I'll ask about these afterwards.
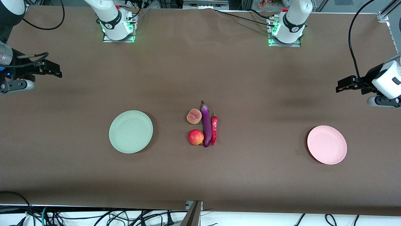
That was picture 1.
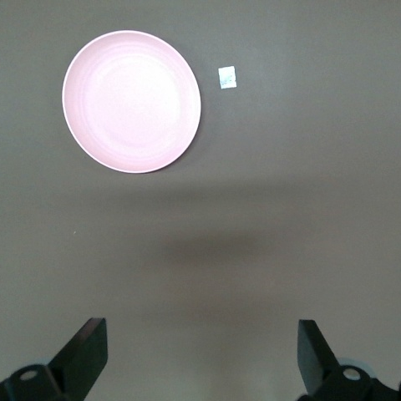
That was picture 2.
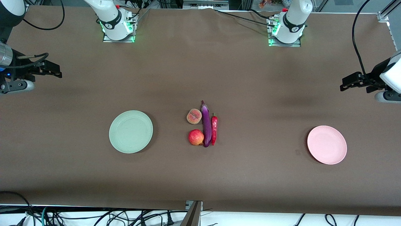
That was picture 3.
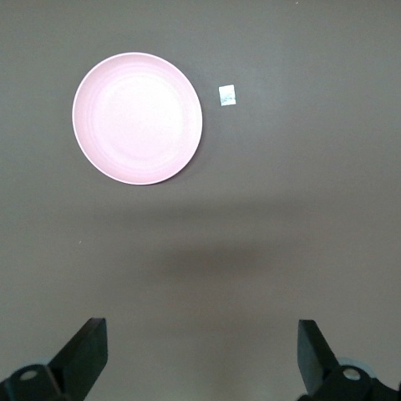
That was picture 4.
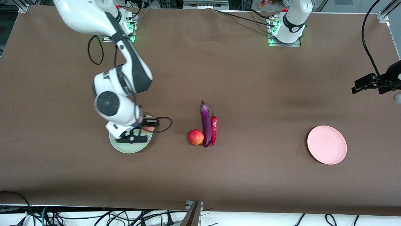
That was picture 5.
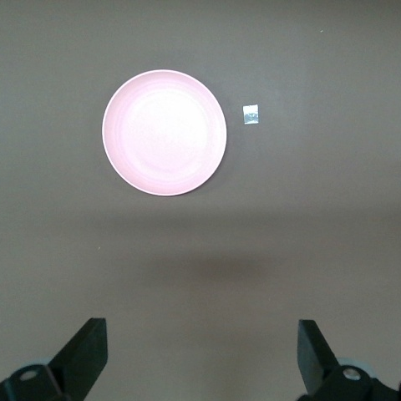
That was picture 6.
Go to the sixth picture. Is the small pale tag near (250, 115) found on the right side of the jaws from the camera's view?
Yes.

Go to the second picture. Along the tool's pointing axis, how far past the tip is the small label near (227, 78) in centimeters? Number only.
34.3

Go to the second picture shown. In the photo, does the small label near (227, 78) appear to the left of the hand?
No.

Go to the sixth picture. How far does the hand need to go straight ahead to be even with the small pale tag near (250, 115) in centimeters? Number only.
39.5

